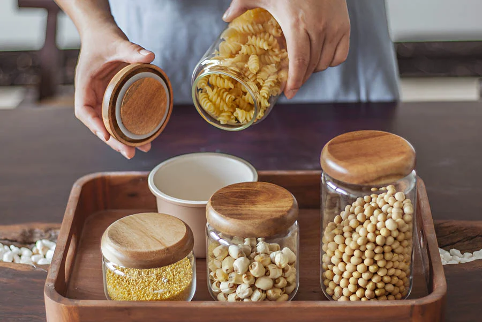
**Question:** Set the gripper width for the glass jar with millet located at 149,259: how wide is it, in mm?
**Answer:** 95 mm

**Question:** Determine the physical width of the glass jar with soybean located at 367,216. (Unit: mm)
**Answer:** 92 mm

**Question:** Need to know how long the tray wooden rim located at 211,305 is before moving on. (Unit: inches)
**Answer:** 15.6 in

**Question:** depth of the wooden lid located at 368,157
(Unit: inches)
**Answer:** 35.5 in

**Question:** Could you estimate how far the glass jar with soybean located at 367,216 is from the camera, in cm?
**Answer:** 91.1 cm

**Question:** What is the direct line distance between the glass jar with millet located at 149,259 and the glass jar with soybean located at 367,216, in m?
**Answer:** 0.222 m

